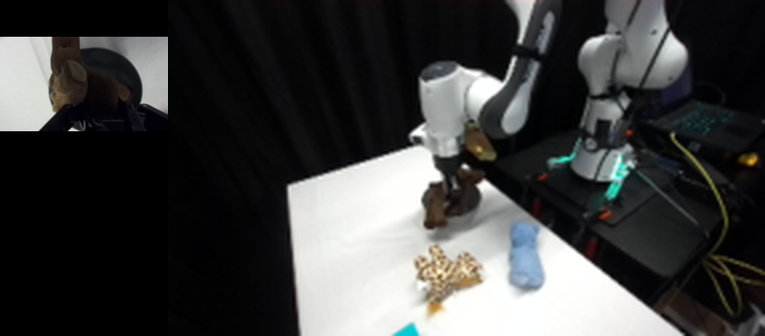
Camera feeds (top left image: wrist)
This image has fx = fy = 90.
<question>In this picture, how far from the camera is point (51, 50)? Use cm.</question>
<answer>22.0 centimeters or so.</answer>
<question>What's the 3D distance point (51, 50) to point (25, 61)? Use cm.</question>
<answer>8.1 centimeters or so.</answer>
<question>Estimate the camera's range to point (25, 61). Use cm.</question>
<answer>It's roughly 23.8 centimeters from the lens.</answer>
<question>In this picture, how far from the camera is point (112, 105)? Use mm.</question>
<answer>I'd estimate 113 millimeters.</answer>
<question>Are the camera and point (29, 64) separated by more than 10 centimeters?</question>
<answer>Yes</answer>
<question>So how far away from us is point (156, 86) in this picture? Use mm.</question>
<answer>Around 210 millimeters.</answer>
